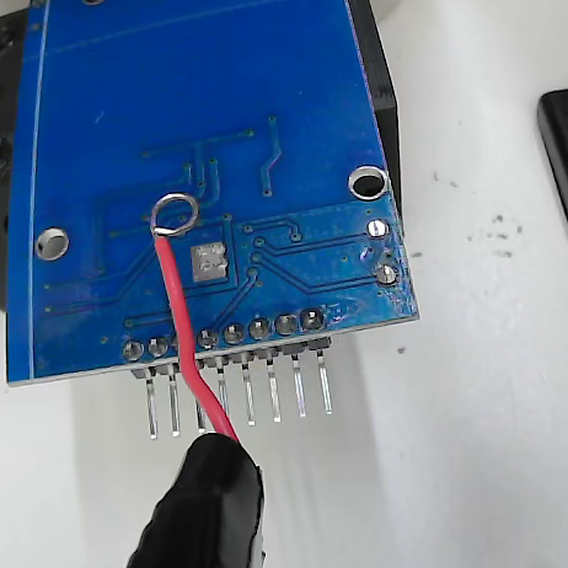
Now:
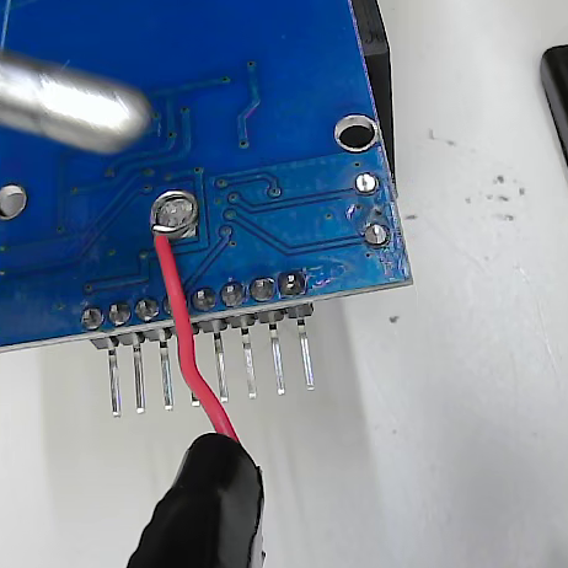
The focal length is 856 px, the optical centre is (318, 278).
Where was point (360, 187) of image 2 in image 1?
[372, 232]
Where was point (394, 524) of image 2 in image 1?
[403, 537]
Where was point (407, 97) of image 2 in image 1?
[413, 142]
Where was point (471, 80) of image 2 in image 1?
[472, 125]
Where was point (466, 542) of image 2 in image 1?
[469, 553]
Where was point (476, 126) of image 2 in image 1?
[477, 168]
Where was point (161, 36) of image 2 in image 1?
[188, 91]
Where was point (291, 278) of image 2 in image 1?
[312, 314]
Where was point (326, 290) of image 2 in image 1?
[343, 325]
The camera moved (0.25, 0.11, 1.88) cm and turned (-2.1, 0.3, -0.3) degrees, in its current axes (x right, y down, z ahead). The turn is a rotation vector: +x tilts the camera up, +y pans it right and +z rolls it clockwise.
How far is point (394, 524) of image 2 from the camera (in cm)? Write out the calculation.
Same point in image 1: (403, 537)
Lens distortion: too large to triangulate
Depth by eye ≈ 19.9 cm
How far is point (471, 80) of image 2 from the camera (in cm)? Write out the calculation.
Same point in image 1: (472, 125)
Lens distortion: too large to triangulate
Depth by eye ≈ 25.3 cm
